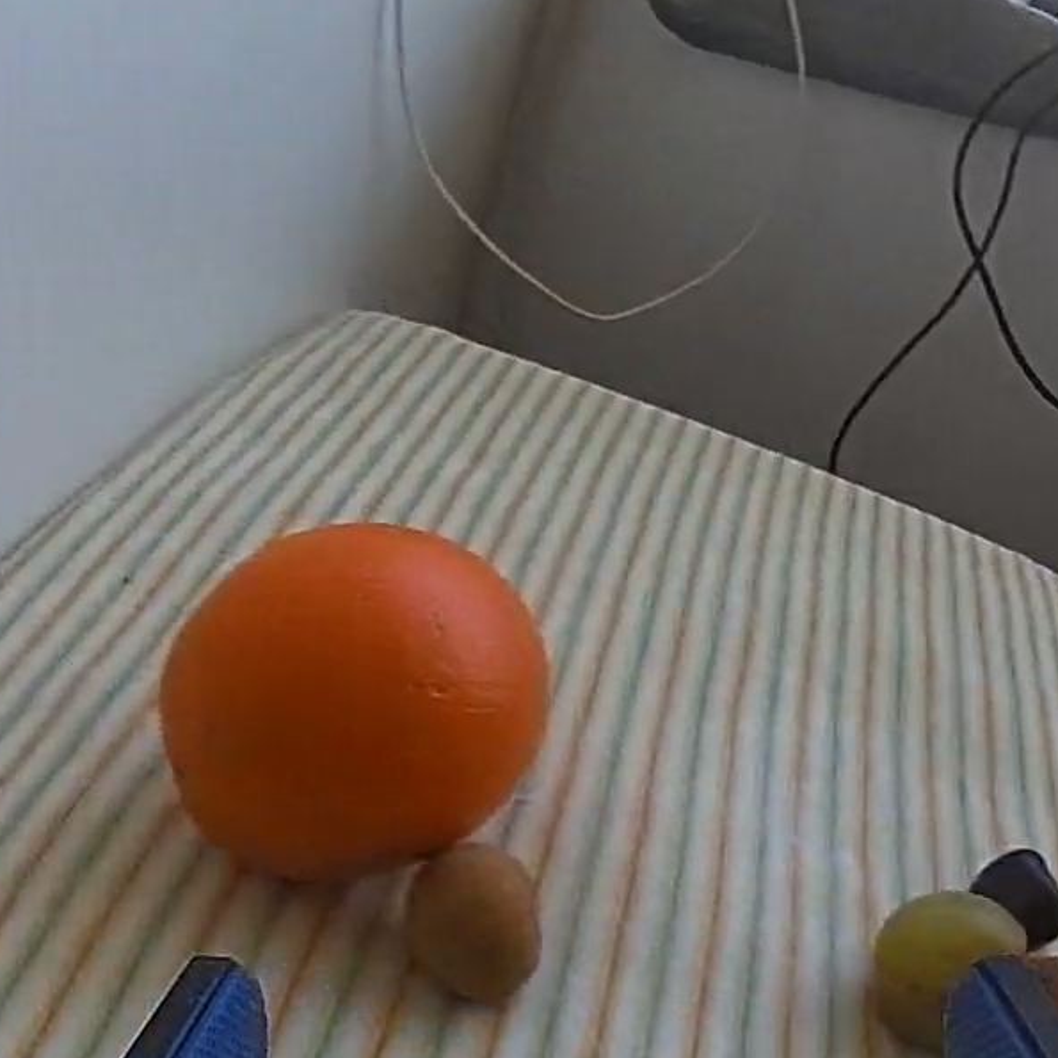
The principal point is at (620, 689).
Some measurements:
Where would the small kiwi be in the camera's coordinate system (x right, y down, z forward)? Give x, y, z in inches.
[-0.9, 1.6, 7.3]
